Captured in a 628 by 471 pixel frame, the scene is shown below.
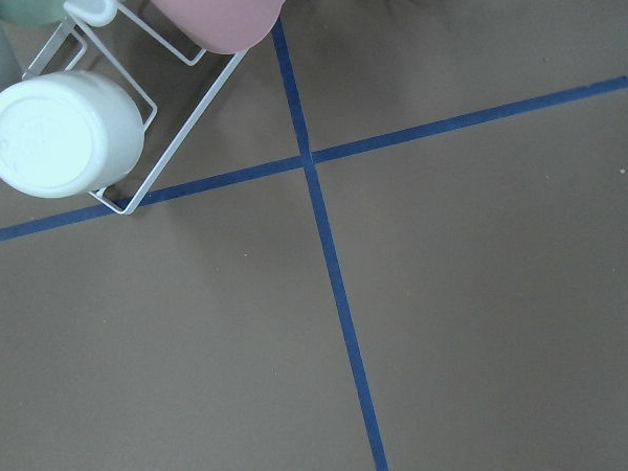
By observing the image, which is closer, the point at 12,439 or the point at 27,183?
the point at 27,183

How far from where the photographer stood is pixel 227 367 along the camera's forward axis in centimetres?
39.7

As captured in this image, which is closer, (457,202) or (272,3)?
(272,3)

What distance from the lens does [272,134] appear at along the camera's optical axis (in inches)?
15.54

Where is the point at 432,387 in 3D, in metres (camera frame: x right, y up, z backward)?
(0.097, -0.124, -0.395)

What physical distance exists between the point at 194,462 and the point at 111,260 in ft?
0.583

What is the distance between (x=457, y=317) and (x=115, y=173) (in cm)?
27.6

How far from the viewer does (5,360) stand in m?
0.399

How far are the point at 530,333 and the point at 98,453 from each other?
365 millimetres

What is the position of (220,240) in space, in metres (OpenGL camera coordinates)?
(-0.076, -0.004, -0.396)

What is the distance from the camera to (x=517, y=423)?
0.394 m

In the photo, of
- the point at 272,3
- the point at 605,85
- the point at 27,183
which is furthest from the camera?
the point at 605,85

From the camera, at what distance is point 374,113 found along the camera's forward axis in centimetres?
39.3

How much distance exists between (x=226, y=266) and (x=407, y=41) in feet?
0.767

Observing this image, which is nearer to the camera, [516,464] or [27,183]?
[27,183]

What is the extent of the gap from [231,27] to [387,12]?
0.144 meters

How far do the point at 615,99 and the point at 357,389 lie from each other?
0.315 m

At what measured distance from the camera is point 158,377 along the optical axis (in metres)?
0.398

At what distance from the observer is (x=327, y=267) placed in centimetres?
39.5

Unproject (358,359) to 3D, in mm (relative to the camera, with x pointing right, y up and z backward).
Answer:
(36, -101, -396)

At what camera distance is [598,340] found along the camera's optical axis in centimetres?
39.2

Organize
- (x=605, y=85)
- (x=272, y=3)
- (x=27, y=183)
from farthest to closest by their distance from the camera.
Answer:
(x=605, y=85), (x=272, y=3), (x=27, y=183)

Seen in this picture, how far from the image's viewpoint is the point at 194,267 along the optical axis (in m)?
0.396
